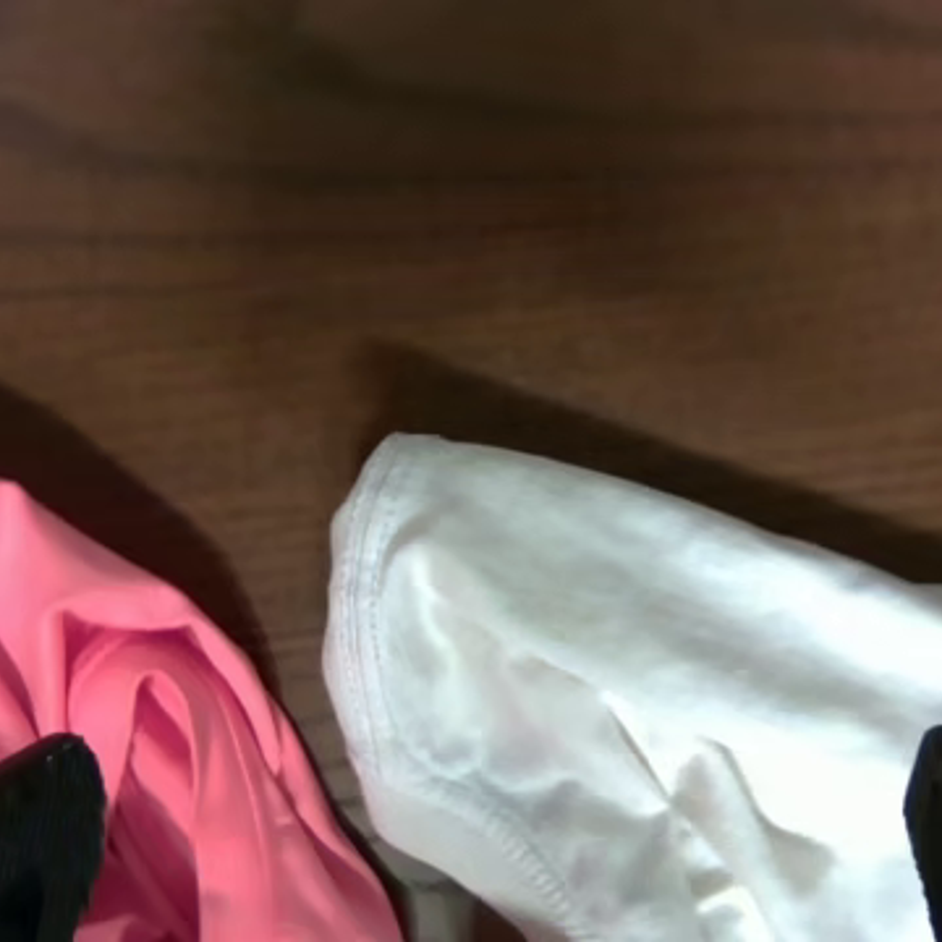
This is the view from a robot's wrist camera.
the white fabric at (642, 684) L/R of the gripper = right
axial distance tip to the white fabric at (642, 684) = 6.8 cm
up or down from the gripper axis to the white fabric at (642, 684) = down
